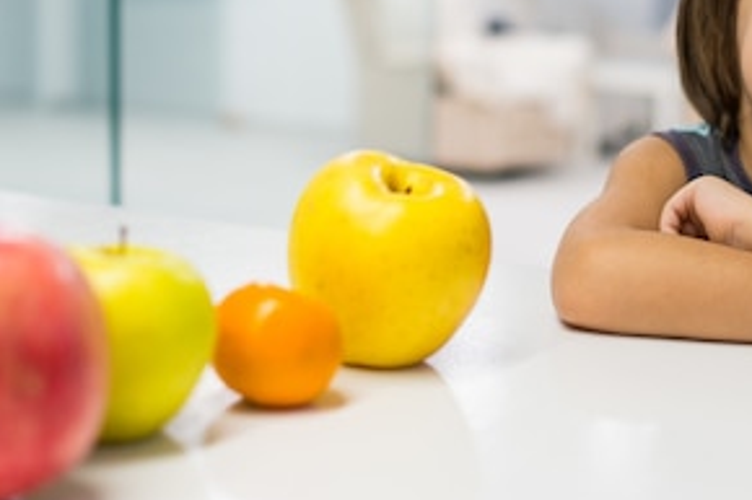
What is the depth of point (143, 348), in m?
0.633
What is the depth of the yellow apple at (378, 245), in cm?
79.9
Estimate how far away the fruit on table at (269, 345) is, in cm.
71.5
